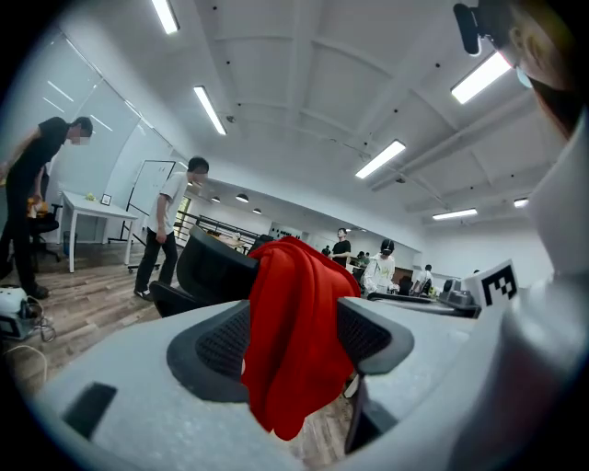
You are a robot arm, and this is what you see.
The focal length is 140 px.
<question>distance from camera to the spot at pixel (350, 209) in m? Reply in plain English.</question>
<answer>Around 4.07 meters.</answer>
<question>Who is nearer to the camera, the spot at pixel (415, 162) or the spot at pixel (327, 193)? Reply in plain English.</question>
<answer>The spot at pixel (415, 162) is closer to the camera.</answer>
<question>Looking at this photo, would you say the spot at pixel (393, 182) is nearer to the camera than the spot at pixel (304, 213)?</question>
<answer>yes</answer>
